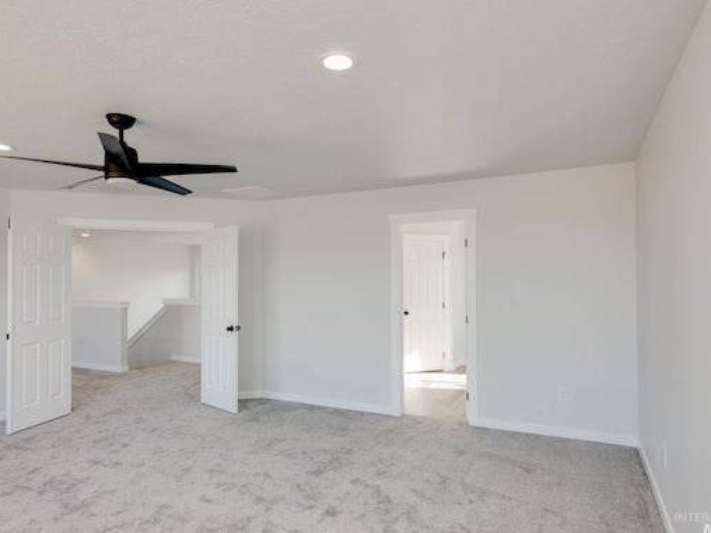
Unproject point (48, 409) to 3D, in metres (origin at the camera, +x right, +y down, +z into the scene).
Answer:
(-3.03, 1.41, 4.42)

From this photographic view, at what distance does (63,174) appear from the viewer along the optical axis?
12.9 feet

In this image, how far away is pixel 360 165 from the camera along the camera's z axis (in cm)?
382

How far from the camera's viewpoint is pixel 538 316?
425cm

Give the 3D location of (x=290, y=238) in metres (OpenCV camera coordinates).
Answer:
(-0.75, -0.32, 5.27)

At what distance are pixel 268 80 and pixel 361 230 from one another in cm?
288

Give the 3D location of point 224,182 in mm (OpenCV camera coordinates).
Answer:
(-1245, -795, 4337)

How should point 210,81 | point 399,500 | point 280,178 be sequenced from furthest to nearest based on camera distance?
1. point 280,178
2. point 399,500
3. point 210,81

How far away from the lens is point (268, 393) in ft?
17.6

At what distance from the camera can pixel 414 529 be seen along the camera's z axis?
8.55 ft

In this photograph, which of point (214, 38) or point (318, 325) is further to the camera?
point (318, 325)

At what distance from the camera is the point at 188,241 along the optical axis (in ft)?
28.6

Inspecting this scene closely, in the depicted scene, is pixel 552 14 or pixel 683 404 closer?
pixel 552 14

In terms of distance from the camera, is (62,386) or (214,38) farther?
(62,386)

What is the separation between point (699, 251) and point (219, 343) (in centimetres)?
432

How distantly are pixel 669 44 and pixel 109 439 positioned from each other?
4588 mm

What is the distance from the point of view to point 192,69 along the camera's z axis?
2.01 m

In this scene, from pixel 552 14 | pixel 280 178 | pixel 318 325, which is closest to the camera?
pixel 552 14

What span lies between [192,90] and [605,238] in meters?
3.46

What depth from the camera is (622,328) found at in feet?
13.0

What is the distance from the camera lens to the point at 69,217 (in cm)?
472

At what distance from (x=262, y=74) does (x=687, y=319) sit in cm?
217

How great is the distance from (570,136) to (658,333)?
135 cm
